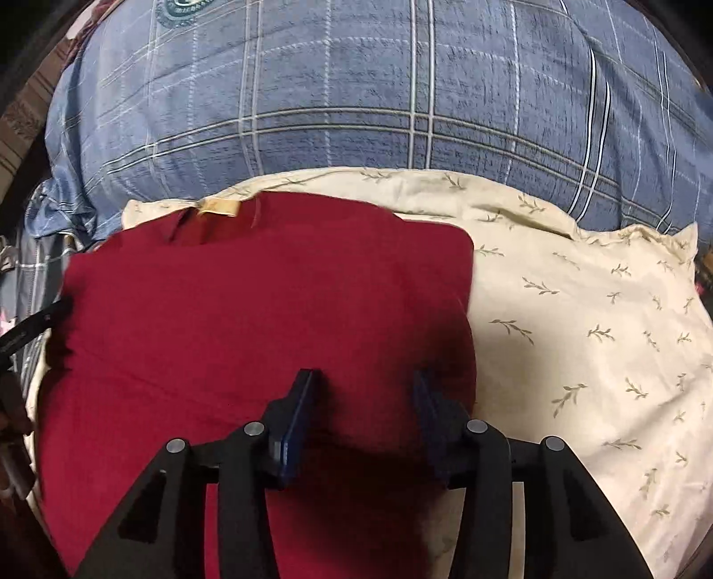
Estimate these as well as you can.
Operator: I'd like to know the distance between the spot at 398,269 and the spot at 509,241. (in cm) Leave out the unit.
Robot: 11
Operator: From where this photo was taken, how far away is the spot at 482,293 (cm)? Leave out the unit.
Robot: 16
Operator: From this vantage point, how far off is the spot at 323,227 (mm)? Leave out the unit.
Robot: 175
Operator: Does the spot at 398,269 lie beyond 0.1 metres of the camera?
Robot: yes
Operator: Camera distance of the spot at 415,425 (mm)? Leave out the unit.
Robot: 103
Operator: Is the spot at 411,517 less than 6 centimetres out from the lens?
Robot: no
